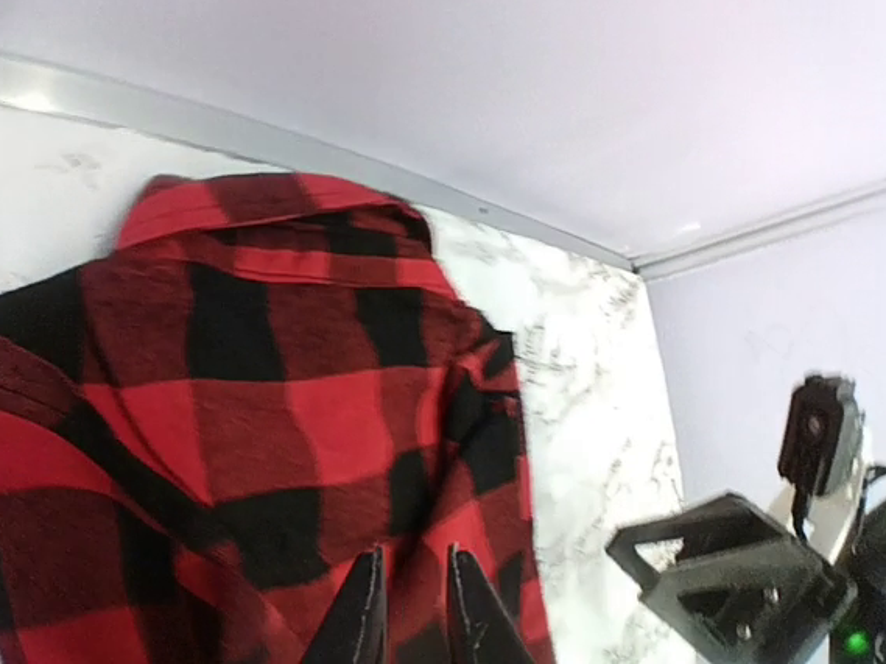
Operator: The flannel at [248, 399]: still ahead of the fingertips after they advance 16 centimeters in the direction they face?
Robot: no
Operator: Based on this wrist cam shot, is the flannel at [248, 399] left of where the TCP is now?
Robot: yes
